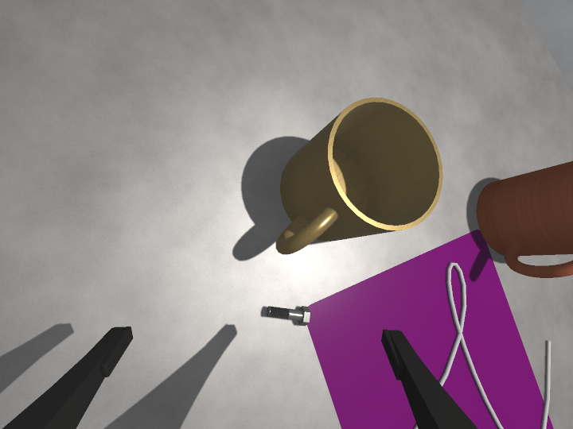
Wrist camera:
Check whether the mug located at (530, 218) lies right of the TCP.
yes
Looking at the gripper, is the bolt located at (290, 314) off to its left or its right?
With the gripper as reference, the bolt located at (290, 314) sits to the right.
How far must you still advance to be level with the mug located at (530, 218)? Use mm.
The approach-axis offset between the TCP and the mug located at (530, 218) is 151 mm.
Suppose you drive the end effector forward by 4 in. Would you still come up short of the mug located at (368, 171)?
yes
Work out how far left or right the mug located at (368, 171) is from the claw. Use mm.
The sideways correction needed to align the end effector with the mug located at (368, 171) is 85 mm right.
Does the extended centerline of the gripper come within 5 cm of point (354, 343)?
no
